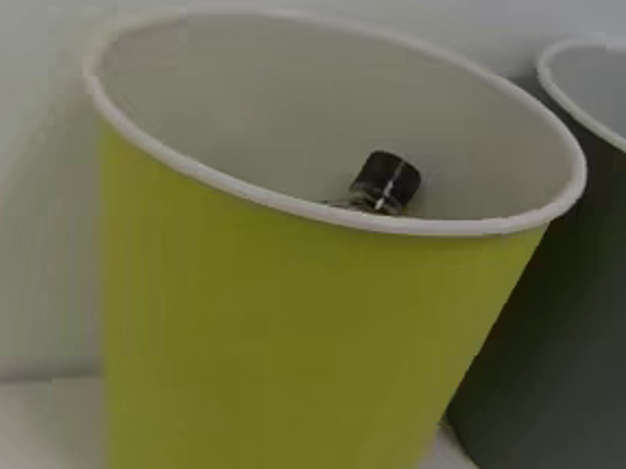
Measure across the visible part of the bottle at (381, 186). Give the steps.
Actual size ≈ 3.0 cm
Opposite edges: (358, 175), (408, 200)
Size in the image = √((408 - 358)² + (200 - 175)²) = 56 px
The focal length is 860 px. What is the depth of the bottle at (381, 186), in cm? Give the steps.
Distance = focal length · actual size / size in the image = 860 · 3.0 / 56 = 46.1 cm
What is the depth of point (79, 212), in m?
0.458
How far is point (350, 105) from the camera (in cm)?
44.6
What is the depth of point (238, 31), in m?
0.412
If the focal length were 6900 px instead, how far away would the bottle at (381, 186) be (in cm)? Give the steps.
Distance = focal length · actual size / size in the image = 6900 · 3.0 / 56 = 369.6 cm
